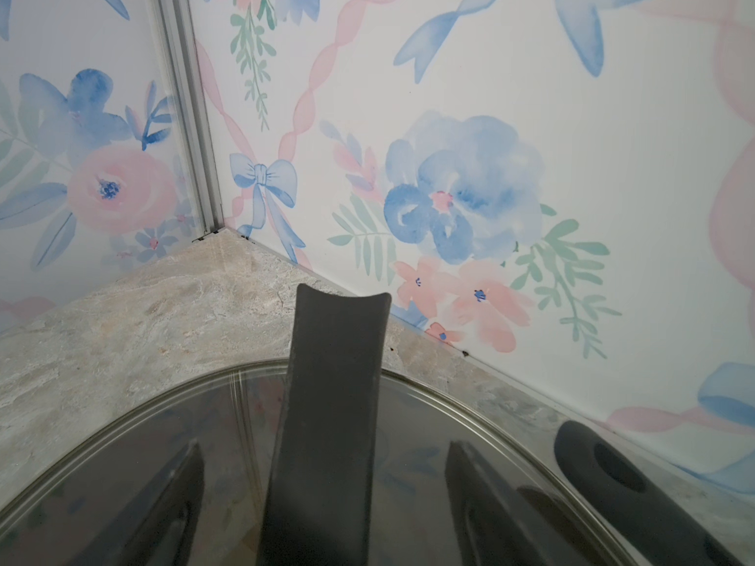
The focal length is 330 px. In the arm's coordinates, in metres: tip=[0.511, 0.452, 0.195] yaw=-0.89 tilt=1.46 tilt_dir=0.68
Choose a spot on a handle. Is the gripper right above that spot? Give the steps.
Handle: pixel (330, 385)
Spot straight below the gripper: (333, 476)
Offset right in the picture ≈ -0.002 m
Offset up in the picture ≈ 0.026 m
Picture right, in the arm's axes = (cos(yaw), sin(yaw)) = (cos(-0.89), sin(-0.89)) = (0.629, -0.777)
Picture up, in the arm's axes = (-sin(yaw), cos(yaw)) = (0.777, 0.629)
Move = offset right × picture right + offset up × picture up = -0.002 × (0.629, -0.777) + 0.026 × (0.777, 0.629) = (0.019, 0.018) m
Goal = tip + move = (0.511, 0.452) + (0.019, 0.018) = (0.530, 0.470) m
Length of the move = √(0.019² + 0.018²) = 0.026 m
Lined up (within 0.02 m)? 0.026 ≥ 0.02, so no
